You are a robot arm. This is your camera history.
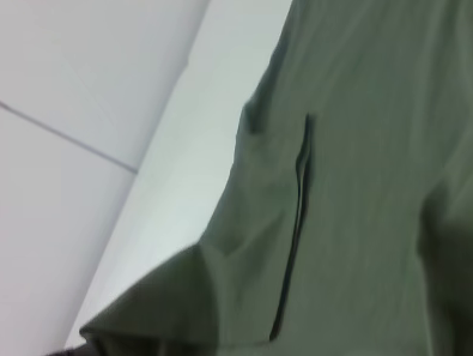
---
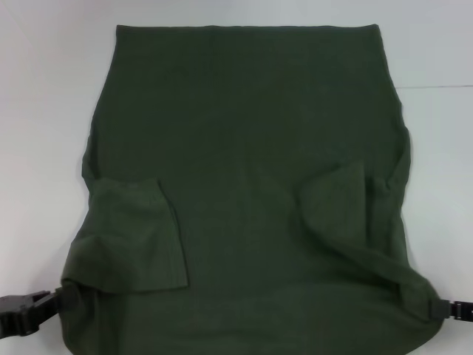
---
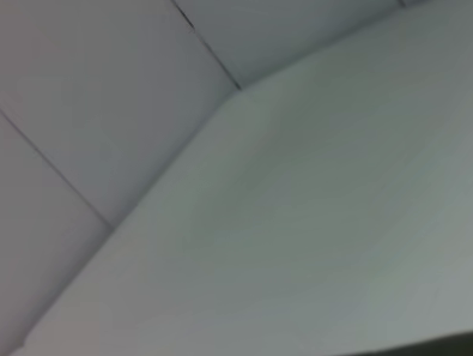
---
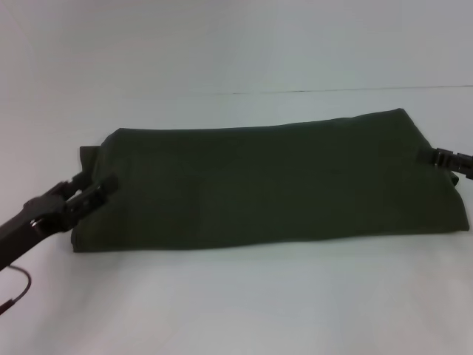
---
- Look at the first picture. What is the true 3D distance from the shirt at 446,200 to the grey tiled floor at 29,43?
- Looks like 0.743 m.
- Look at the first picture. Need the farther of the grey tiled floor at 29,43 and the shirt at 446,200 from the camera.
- The grey tiled floor is more distant.
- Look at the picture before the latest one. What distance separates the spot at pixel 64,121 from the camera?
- Approximately 1.100 m.
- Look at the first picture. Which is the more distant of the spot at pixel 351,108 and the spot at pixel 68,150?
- The farther one is the spot at pixel 68,150.
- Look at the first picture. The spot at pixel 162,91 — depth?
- It's 1.039 m away.
